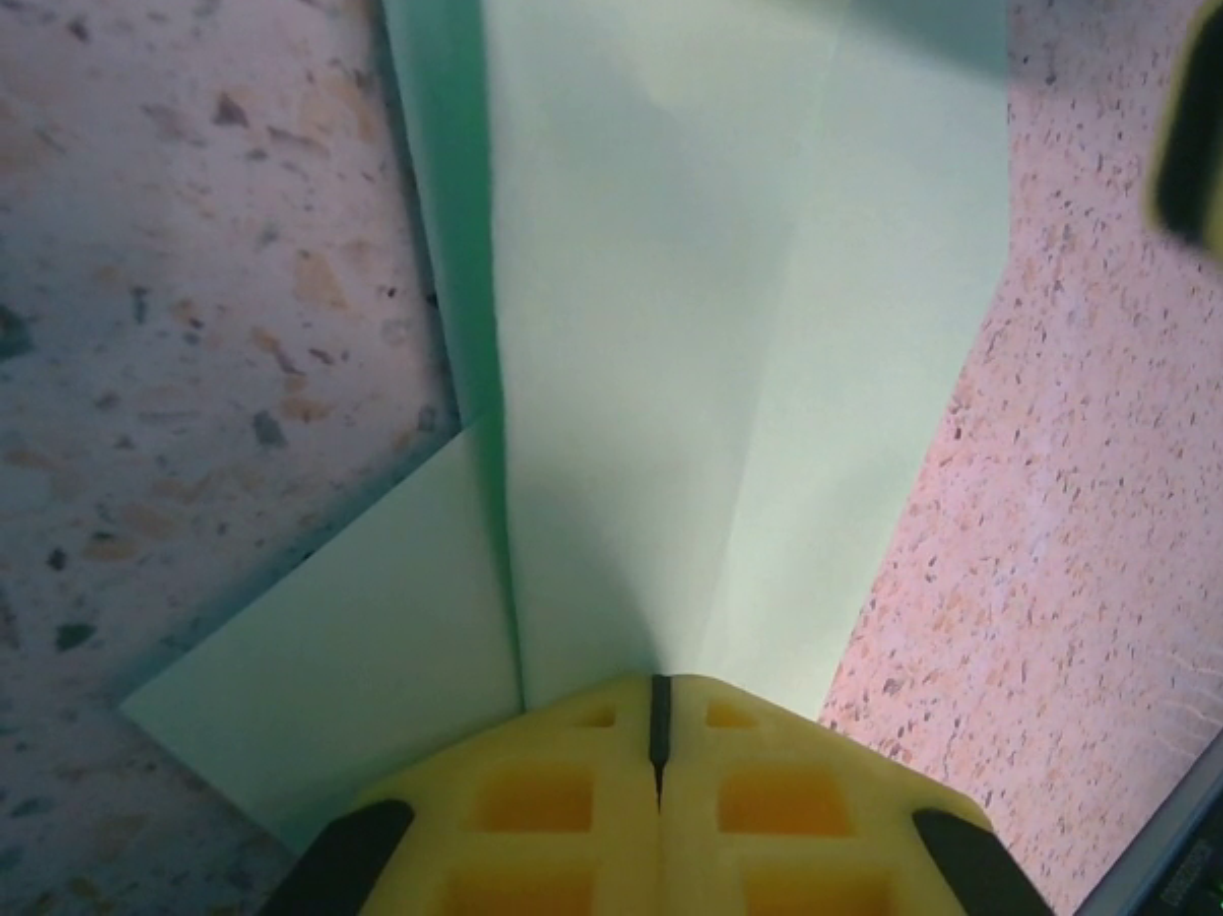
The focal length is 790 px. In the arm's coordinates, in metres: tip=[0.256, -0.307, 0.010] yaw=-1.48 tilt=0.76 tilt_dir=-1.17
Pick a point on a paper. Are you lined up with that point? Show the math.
Paper: at (372, 661)
Spot straight below the gripper: (644, 706)
Error right in the picture ≈ -0.031 m
Error up in the picture ≈ 0.019 m
Picture right, in the arm's axes = (cos(yaw), sin(yaw)) = (cos(-1.48), sin(-1.48)) = (0.091, -0.996)
Picture up, in the arm's axes = (-sin(yaw), cos(yaw)) = (0.996, 0.091)
Move = error right × picture right + error up × picture up = -0.031 × (0.091, -0.996) + 0.019 × (0.996, 0.091) = (0.016, 0.033) m
New position = tip + move = (0.256, -0.307) + (0.016, 0.033) = (0.272, -0.274) m
Length of the move = √(0.016² + 0.033²) = 0.037 m
Lined up (within 0.02 m)? 0.037 ≥ 0.02, so no
